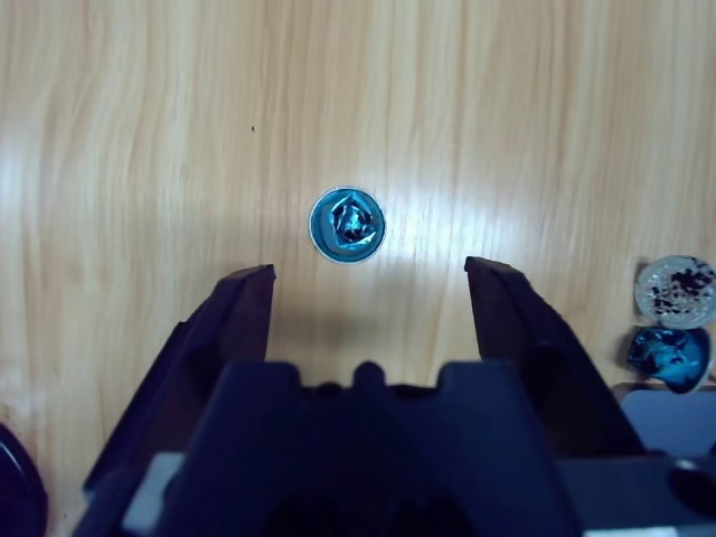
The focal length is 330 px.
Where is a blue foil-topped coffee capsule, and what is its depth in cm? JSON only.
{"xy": [347, 220], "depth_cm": 13.6}
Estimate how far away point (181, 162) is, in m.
0.150
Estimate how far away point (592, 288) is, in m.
0.175
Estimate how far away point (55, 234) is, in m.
0.148
